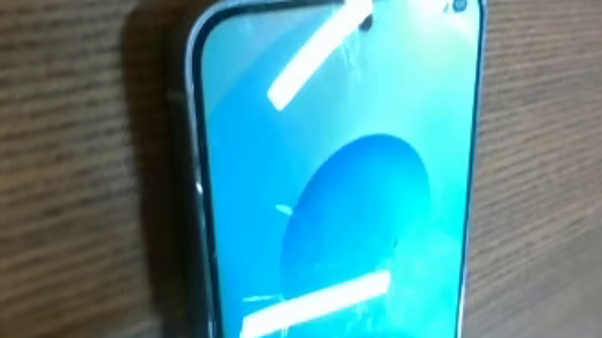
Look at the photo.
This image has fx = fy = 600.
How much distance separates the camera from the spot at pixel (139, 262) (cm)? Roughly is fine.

9 centimeters

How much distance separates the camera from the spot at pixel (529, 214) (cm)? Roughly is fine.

18 centimeters

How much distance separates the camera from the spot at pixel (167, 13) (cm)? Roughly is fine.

9 centimeters

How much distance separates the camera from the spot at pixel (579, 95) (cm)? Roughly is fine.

19 centimeters

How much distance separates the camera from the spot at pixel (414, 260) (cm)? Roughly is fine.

13 centimeters

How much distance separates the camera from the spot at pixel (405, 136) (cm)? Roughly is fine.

12 centimeters

